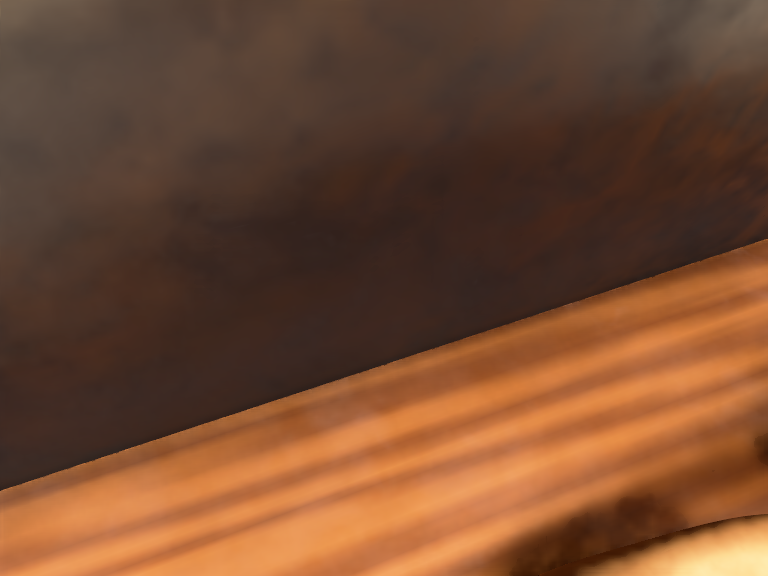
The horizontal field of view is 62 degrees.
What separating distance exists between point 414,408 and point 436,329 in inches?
1.80

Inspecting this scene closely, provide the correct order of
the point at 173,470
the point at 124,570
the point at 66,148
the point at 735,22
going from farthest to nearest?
the point at 173,470 > the point at 124,570 > the point at 735,22 > the point at 66,148

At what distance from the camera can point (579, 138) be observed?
0.280 metres

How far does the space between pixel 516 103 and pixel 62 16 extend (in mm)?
158

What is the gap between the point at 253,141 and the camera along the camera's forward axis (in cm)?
21.3

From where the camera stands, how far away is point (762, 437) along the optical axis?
355 mm

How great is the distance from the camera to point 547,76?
0.243m

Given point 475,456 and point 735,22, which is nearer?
point 735,22

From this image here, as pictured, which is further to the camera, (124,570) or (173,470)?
(173,470)

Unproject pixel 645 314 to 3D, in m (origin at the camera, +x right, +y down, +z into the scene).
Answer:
(0.164, 0.017, 0.403)

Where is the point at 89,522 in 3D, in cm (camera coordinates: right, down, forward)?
(-14.2, 11.3, 31.0)

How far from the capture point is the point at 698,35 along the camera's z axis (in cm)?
25.8

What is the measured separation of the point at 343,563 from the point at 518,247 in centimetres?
17.7

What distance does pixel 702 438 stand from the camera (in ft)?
1.158

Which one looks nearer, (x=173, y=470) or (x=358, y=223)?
(x=358, y=223)

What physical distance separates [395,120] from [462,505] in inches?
7.77

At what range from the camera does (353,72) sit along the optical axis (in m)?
0.208

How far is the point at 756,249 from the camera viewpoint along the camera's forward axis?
1.447ft

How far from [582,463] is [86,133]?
282mm

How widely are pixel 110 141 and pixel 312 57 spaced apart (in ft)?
0.217

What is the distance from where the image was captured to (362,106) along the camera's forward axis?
0.721 ft

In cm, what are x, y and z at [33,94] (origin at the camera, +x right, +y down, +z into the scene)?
(-9.5, -5.2, 17.3)

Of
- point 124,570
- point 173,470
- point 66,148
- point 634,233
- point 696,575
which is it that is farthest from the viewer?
point 634,233
